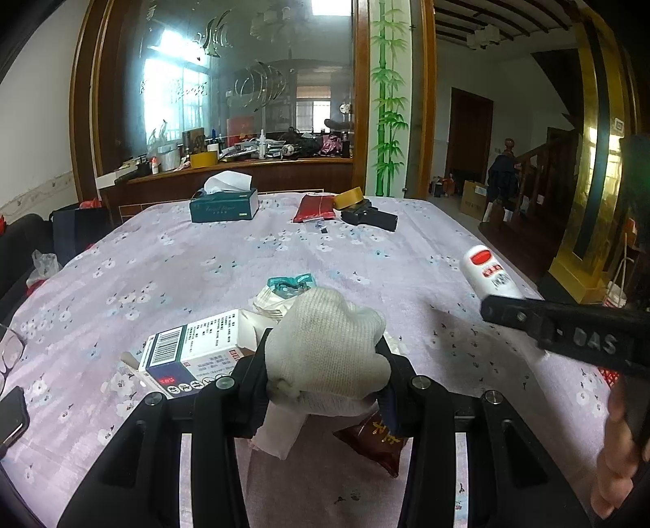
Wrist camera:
Locate the barcode and estimate the distance from the camera (millimeters).
(x=167, y=346), 130 millimeters
Point to a dark red wrapper, then give the depth in millimeters.
(x=374, y=443), 118 millimeters
Point to a bunched off-white knit glove.
(x=328, y=337)
